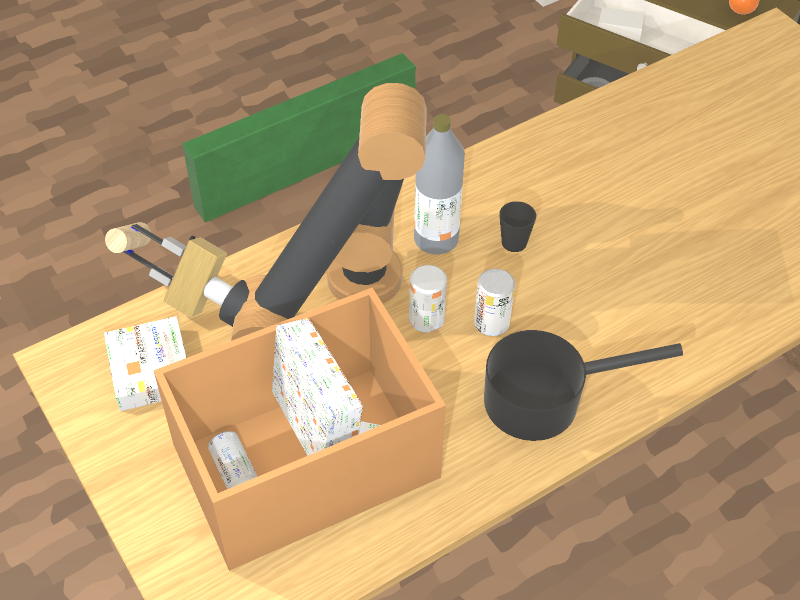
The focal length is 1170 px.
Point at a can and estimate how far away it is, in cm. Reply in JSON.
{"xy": [494, 302], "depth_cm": 206.7}
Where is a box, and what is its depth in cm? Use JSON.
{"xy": [140, 359], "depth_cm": 205.7}
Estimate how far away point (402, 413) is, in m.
1.996
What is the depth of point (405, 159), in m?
1.895
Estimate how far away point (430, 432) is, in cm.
183.1
